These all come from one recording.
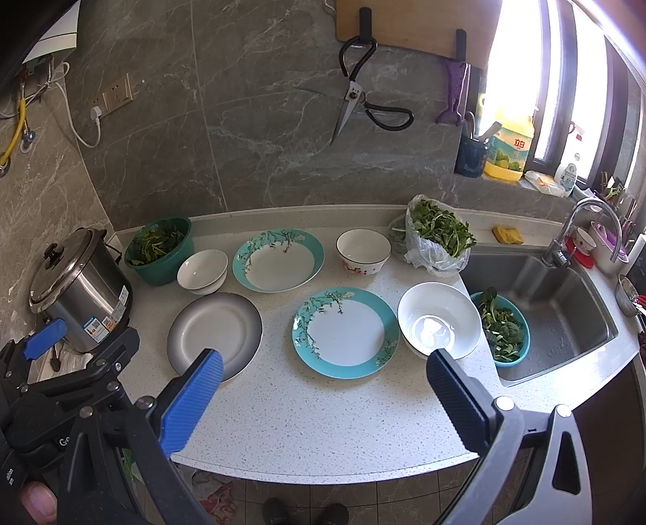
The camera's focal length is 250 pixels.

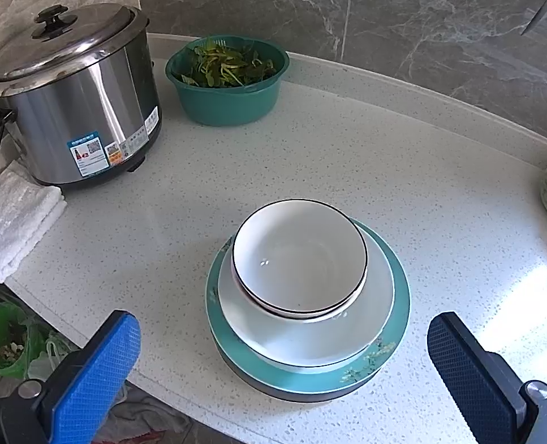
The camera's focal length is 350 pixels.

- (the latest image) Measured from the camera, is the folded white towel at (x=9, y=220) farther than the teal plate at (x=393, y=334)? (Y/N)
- Y
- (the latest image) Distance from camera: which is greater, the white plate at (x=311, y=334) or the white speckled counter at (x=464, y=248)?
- The white speckled counter
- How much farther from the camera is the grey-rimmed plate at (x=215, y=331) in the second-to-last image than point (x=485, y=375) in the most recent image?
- 14.0in
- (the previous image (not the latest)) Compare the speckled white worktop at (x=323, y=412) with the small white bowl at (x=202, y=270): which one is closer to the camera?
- The speckled white worktop
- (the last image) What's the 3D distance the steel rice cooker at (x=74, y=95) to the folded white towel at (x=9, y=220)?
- 8.4in
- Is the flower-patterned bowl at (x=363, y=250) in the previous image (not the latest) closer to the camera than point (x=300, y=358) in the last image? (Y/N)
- N
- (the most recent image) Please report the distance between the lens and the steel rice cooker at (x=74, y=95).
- 13.4in
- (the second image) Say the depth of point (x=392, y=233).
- 16.6in
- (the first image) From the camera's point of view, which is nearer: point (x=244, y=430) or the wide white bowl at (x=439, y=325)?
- Point (x=244, y=430)
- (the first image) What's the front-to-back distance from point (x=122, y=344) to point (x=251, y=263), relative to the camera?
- 17.2in
